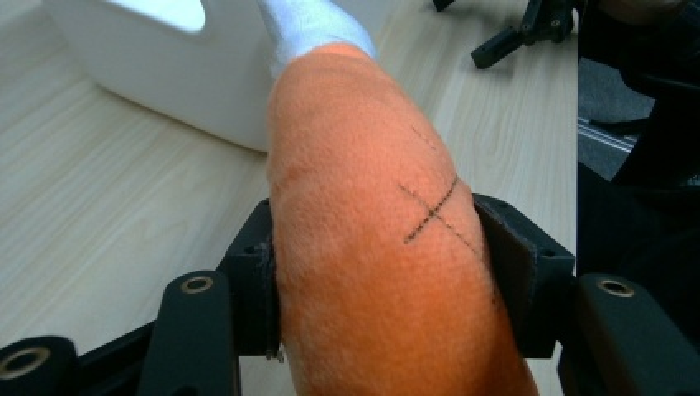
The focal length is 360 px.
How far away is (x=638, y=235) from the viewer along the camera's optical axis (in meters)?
0.35

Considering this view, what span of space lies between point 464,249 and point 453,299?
0.01m

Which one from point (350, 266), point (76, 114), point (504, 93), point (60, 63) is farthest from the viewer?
point (504, 93)

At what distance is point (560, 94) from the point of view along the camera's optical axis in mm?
333

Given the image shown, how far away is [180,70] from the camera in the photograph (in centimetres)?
19.4

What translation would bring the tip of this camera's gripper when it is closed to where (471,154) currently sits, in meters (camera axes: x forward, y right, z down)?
(0.162, 0.084, -0.040)

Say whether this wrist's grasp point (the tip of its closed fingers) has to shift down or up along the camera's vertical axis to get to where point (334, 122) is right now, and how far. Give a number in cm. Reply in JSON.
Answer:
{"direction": "up", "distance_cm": 2.3}

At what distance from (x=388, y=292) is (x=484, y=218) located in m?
0.03

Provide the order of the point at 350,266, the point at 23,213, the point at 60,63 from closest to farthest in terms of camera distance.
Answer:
the point at 350,266 < the point at 23,213 < the point at 60,63

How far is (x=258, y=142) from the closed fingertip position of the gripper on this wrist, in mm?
141

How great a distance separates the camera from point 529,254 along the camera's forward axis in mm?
67

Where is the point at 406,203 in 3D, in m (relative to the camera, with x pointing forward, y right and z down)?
(0.069, 0.011, 0.001)

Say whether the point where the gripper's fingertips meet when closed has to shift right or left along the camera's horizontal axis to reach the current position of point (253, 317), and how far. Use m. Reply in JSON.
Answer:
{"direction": "left", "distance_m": 0.029}

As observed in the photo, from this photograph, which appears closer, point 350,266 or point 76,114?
point 350,266

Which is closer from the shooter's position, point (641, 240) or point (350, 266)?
point (350, 266)

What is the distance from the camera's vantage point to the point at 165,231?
204mm

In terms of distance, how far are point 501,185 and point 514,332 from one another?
21.0cm

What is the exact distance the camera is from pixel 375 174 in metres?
0.07

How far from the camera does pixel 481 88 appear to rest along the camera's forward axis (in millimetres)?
320

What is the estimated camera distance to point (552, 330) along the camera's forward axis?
0.226 ft

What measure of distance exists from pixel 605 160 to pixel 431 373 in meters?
1.52

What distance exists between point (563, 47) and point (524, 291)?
1.356 feet

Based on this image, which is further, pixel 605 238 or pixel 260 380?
pixel 605 238

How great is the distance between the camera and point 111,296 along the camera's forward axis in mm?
181

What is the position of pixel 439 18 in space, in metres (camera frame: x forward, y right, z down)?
(0.373, 0.096, -0.188)

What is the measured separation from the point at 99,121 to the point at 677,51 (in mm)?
489

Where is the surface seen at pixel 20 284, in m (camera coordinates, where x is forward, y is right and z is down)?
(0.178, -0.165, 0.044)
